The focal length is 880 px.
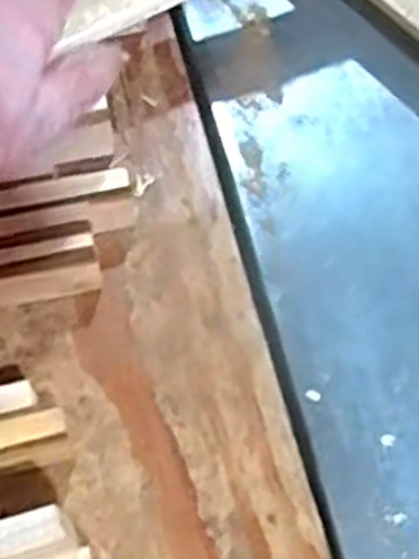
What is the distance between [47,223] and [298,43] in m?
0.21

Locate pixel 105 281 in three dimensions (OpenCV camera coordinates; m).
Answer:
(-0.056, 0.001, 0.474)

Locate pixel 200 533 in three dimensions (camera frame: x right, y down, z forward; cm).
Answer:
(-0.5, 12.4, 42.6)

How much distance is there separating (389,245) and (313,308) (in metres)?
0.06

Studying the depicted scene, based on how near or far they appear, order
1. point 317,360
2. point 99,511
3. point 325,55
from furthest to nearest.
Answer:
point 325,55
point 317,360
point 99,511

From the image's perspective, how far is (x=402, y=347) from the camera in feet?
1.59

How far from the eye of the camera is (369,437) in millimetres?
463

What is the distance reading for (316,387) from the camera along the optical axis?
1.538ft

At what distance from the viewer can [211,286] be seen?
0.47 m

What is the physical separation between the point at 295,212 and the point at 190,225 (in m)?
0.06

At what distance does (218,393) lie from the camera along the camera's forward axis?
45.4 centimetres

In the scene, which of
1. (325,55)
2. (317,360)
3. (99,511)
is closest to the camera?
(99,511)

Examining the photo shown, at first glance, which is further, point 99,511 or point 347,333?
point 347,333

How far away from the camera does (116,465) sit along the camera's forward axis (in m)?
0.44

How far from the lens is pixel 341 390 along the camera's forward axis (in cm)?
47.0

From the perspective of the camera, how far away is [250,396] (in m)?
0.45

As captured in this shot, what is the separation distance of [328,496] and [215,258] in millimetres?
139

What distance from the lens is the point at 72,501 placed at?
16.97 inches

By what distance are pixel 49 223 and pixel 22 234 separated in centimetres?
1.5

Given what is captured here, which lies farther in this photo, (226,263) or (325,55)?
(325,55)

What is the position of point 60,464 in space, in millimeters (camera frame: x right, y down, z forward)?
(-75, 93, 437)

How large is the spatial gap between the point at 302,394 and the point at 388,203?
5.05 inches
